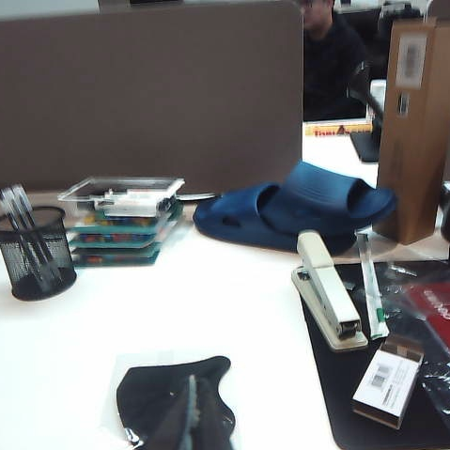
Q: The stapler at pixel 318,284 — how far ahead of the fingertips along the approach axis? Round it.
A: 0.31 metres
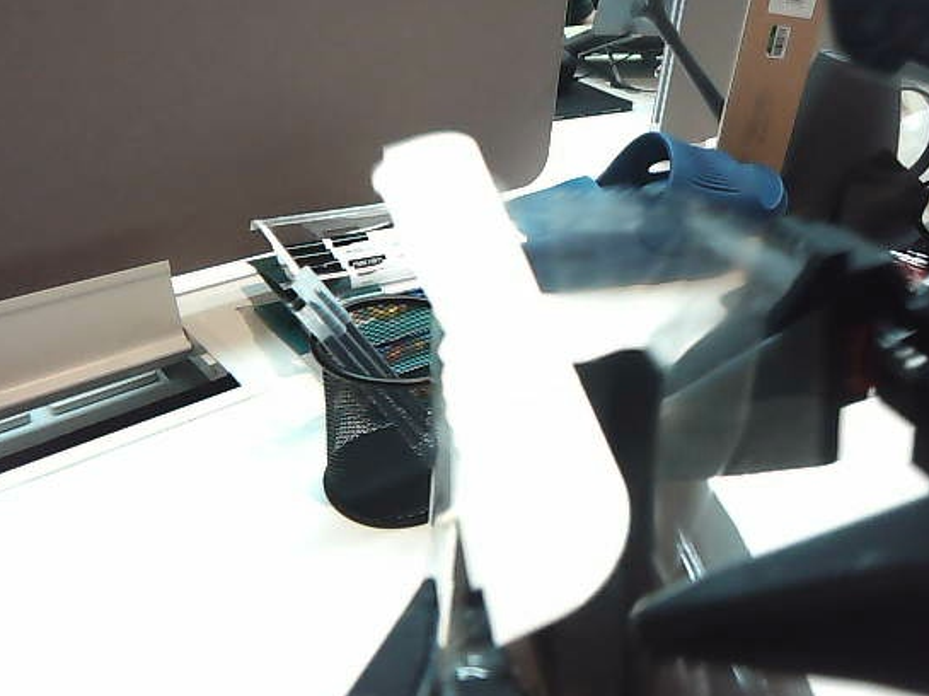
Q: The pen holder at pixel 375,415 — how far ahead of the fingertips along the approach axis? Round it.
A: 0.29 metres
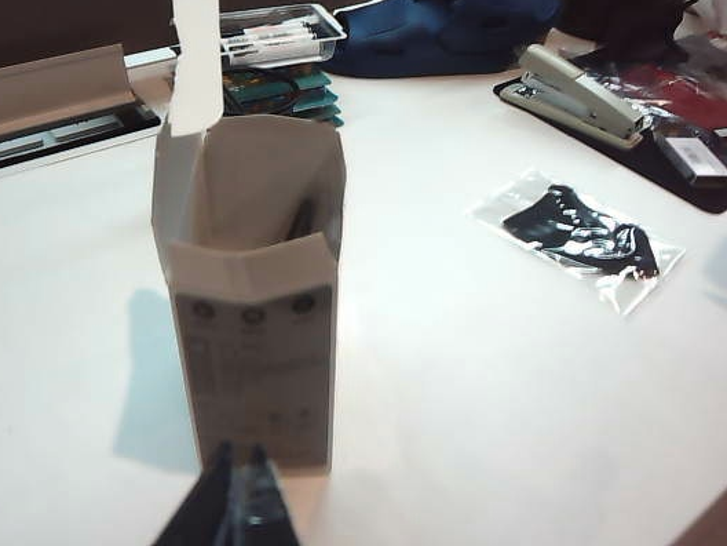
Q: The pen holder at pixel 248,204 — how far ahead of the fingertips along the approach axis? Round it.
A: 0.29 metres
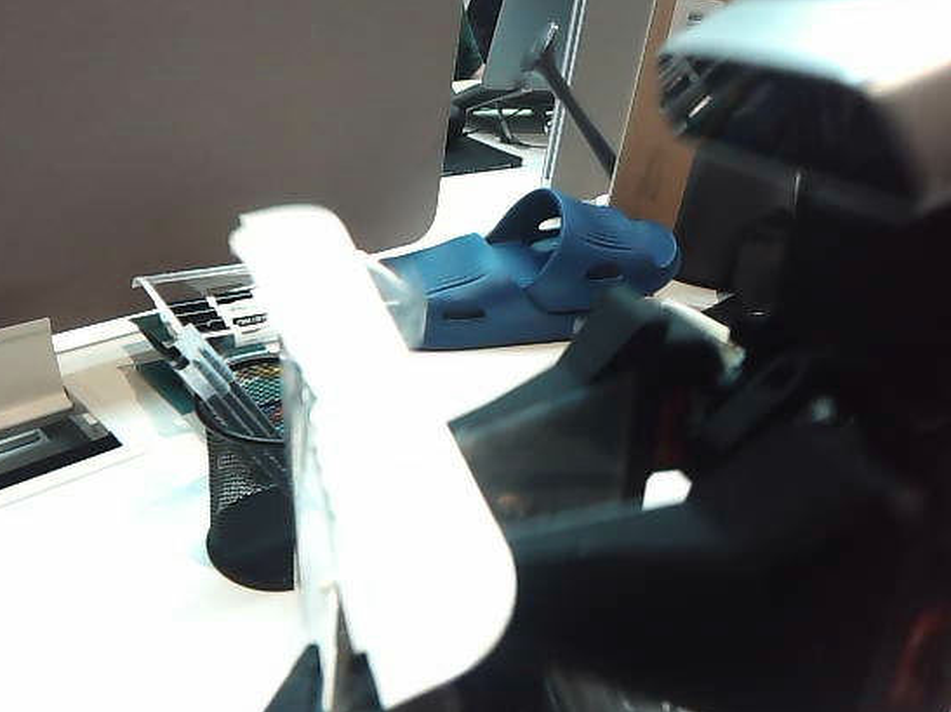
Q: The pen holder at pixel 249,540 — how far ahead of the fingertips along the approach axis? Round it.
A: 0.28 metres
